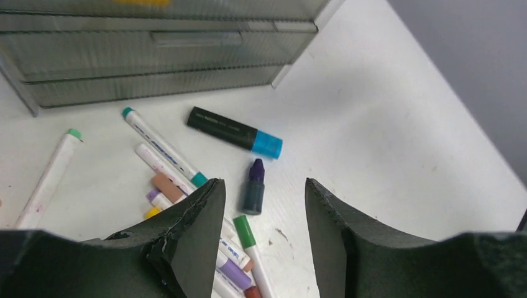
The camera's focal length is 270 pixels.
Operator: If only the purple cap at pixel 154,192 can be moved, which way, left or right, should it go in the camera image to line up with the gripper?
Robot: right
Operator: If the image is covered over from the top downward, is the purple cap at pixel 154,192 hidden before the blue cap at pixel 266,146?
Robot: no
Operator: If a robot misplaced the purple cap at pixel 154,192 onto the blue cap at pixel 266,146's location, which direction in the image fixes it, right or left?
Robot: left
